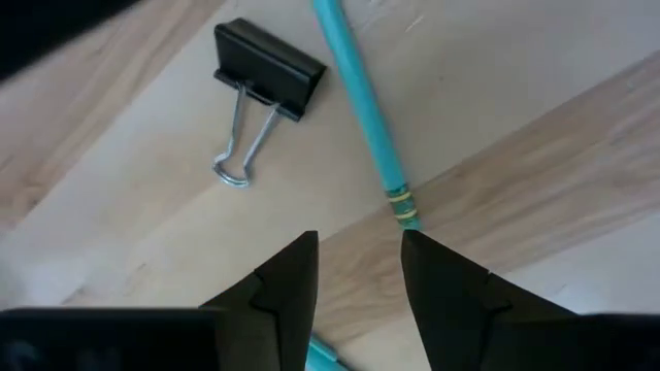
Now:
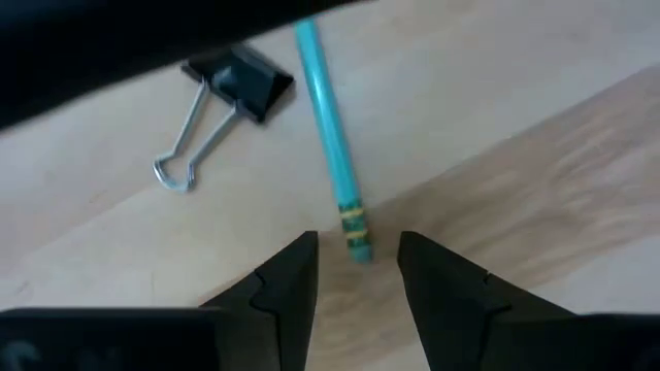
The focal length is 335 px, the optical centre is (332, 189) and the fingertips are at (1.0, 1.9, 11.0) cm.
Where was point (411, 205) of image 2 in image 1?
[459, 178]
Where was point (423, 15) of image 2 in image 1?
out of view
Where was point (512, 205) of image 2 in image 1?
[566, 169]
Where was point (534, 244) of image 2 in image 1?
[590, 201]
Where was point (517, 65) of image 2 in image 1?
out of view
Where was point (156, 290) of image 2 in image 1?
[235, 272]
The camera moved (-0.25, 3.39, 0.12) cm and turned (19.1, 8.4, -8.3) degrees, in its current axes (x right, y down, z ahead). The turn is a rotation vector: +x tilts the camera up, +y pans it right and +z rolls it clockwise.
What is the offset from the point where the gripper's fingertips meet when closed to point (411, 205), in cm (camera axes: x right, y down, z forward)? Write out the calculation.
In image 1: (459, 178)
Lens distortion: small
With the camera's turn undone = (459, 178) rotated by (-19.1, -8.4, 8.3) degrees = (402, 306)
Shift in y = 306 - 205 = 101 px
Pixels from centre = 306 - 189 = 117 px
Depth = (focal length * move down - pixels from centre * move ahead) / shift = (335 * 3.39 - 117 * 0.12) / 101 = (1135.65 - 14.04) / 101 = 1121.61 / 101 = 11.1 cm
Right of the camera = (x - centre x) * depth / focal length = (411 - 332) * 11.1 / 335 = 2.6 cm
Down from the camera = (y - centre y) * depth / focal length = (205 - 189) * 11.1 / 335 = 0.5 cm
Offset = (right, down, depth) - fingertips = (2.6, 0.5, 11.1) - (1.0, 1.9, 11.0) = (1.6, -1.4, 0.1) cm
Would closing now pinch that exact spot? maybe
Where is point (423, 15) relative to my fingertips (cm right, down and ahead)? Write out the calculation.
In image 1: out of view, so can't triangulate
Estimated depth: about 10.9 cm
Right of the camera = (x - centre x) * depth / focal length = (423 - 332) * 10.9 / 335 = 3.0 cm
Down from the camera = (y - centre y) * depth / focal length = (15 - 189) * 10.9 / 335 = -5.7 cm
Offset = (right, down, depth) - fingertips = (3.0, -5.7, 10.9) - (1.0, 1.9, 11.0) = (2.0, -7.6, -0.1) cm
Would closing now pinch that exact spot? no
